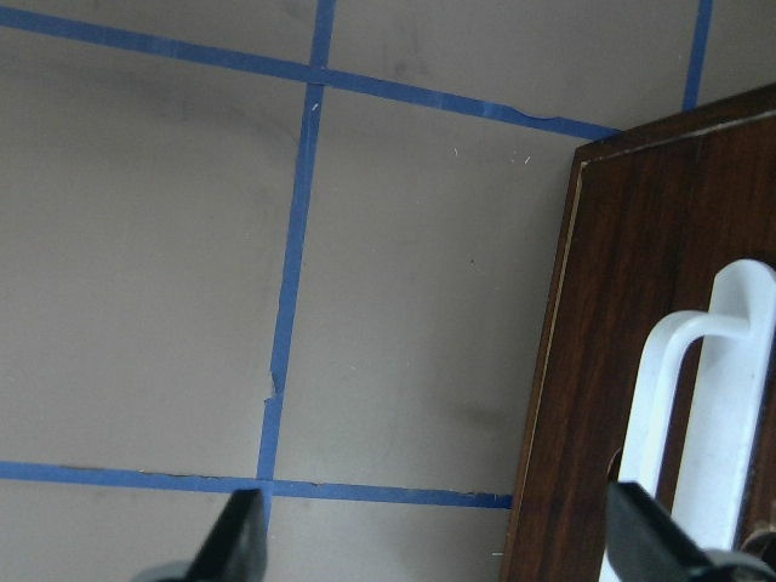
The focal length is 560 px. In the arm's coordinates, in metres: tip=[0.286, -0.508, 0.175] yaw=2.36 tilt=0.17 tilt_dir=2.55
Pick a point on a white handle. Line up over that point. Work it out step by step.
White handle: pixel (736, 326)
Where the gripper would land: (360, 368)
Gap right in the image ≈ 0.114 m
Gap up in the image ≈ 0.043 m
Image right, in the arm's axes = (cos(yaw), sin(yaw)) = (cos(2.36), sin(2.36)) = (-0.710, 0.704)
Image up, in the arm's axes = (-sin(yaw), cos(yaw)) = (-0.704, -0.710)
Move = gap right × image right + gap up × image up = 0.114 × (-0.710, 0.704) + 0.043 × (-0.704, -0.710) = (-0.111, 0.050) m
New position = tip + move = (0.286, -0.508) + (-0.111, 0.050) = (0.175, -0.458) m
Length of the move = √((-0.111)² + 0.050²) = 0.122 m
Lined up before the move (within 0.02 m)? 0.122 ≥ 0.02, so no
